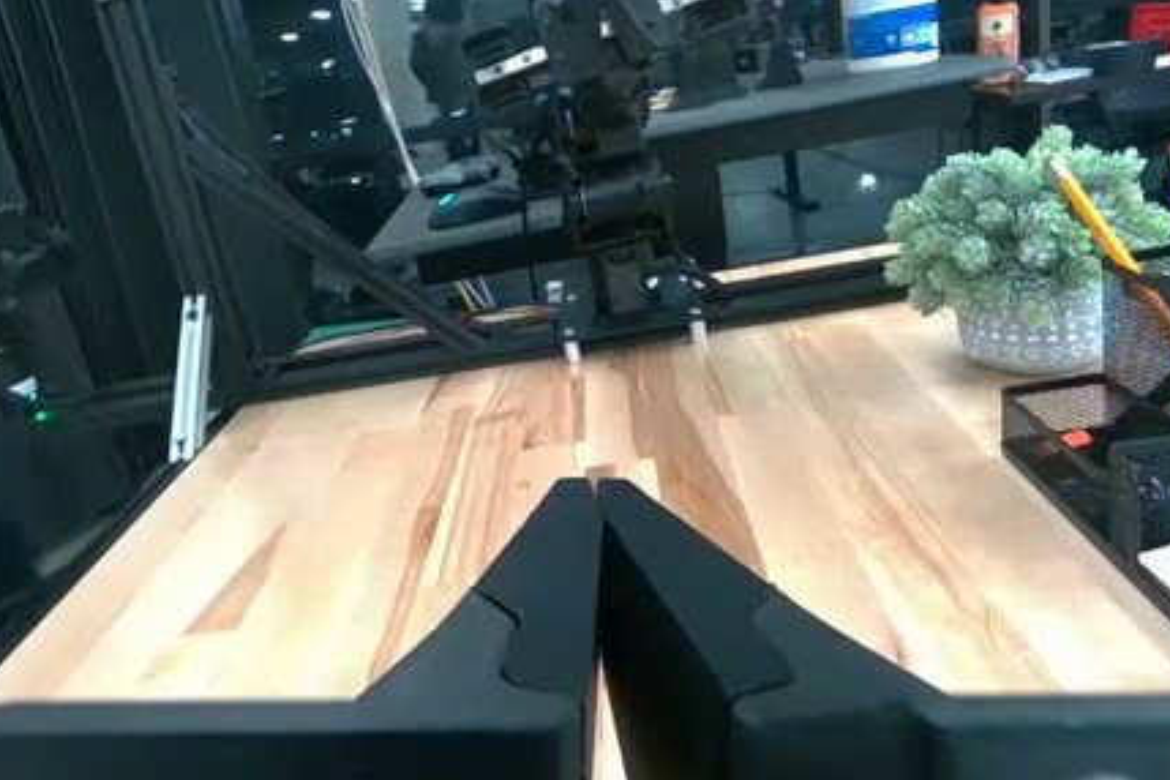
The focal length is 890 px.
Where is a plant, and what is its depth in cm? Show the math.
Position in the image: (999, 249)
Endpoints: (967, 153), (1070, 294)
Size in the image = √((1070 - 967)² + (294 - 153)²) = 175 px
Real size ≈ 10.4 cm
Depth = focal length × real size / size in the image = 890 × 10.4 / 175 = 52.9 cm
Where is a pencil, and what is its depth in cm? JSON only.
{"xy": [1089, 216], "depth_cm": 46.0}
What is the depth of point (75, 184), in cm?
261.6
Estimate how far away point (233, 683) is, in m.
0.410
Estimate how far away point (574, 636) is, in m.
0.067
